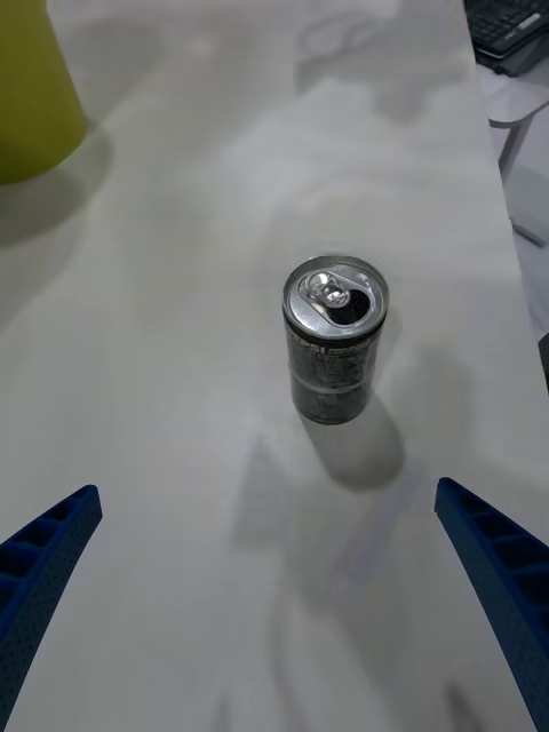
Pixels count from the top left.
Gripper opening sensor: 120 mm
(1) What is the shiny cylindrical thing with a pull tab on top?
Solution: It is a small metal drink can.
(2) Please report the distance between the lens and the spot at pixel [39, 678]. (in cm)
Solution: 23.9
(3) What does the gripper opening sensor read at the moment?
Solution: 120 mm
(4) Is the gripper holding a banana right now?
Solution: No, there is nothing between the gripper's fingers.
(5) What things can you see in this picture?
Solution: I can see an opened drink can on a white surface, part of a yellow-green object, part of a black keyboard, and two blue gripper fingers.
